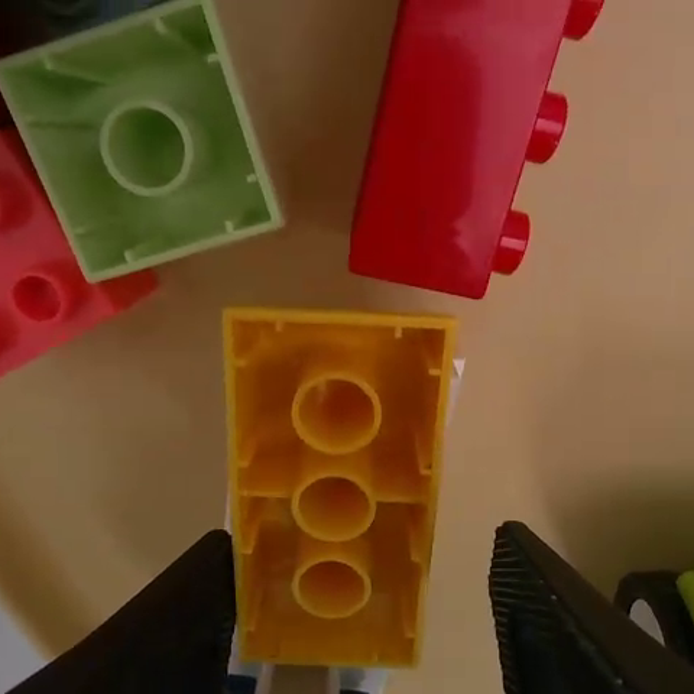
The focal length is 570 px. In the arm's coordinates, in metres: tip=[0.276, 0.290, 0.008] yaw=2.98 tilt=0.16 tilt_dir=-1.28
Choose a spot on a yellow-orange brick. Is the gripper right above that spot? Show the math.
Yellow-orange brick: at (334, 506)
Going straight down, the gripper lands at: (366, 557)
Gap right in the image ≈ -0.005 m
Gap up in the image ≈ 0.009 m
Image right, in the arm's axes = (cos(yaw), sin(yaw)) = (cos(2.98), sin(2.98)) = (-0.987, 0.161)
Image up, in the arm's axes = (-sin(yaw), cos(yaw)) = (-0.161, -0.987)
Move = gap right × image right + gap up × image up = -0.005 × (-0.987, 0.161) + 0.009 × (-0.161, -0.987) = (0.003, -0.010) m
Target = tip + move = (0.276, 0.290) + (0.003, -0.010) = (0.279, 0.280) m
Distance to move = √(0.003² + (-0.010)²) = 0.010 m
Lined up (within 0.02 m)? 0.010 < 0.02, so yes
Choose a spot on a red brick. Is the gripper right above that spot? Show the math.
Red brick: at (446, 138)
Going straight down, the gripper lands at: (366, 557)
Gap right in the image ≈ 0.012 m
Gap up in the image ≈ 0.066 m
Image right, in the arm's axes = (cos(yaw), sin(yaw)) = (cos(2.98), sin(2.98)) = (-0.987, 0.161)
Image up, in the arm's axes = (-sin(yaw), cos(yaw)) = (-0.161, -0.987)
Move = gap right × image right + gap up × image up = 0.012 × (-0.987, 0.161) + 0.066 × (-0.161, -0.987) = (-0.022, -0.063) m
Target = tip + move = (0.276, 0.290) + (-0.022, -0.063) = (0.254, 0.227) m
Distance to move = √((-0.022)² + (-0.063)²) = 0.067 m
Lined up (within 0.02 m)? 0.067 ≥ 0.02, so no
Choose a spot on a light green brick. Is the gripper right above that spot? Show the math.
Light green brick: at (214, 180)
Going straight down, the gripper lands at: (366, 557)
Gap right in the image ≈ -0.023 m
Gap up in the image ≈ 0.061 m
Image right, in the arm's axes = (cos(yaw), sin(yaw)) = (cos(2.98), sin(2.98)) = (-0.987, 0.161)
Image up, in the arm's axes = (-sin(yaw), cos(yaw)) = (-0.161, -0.987)
Move = gap right × image right + gap up × image up = -0.023 × (-0.987, 0.161) + 0.061 × (-0.161, -0.987) = (0.013, -0.064) m
Target = tip + move = (0.276, 0.290) + (0.013, -0.064) = (0.289, 0.226) m
Distance to move = √(0.013² + (-0.064)²) = 0.065 m
Lined up (within 0.02 m)? 0.065 ≥ 0.02, so no
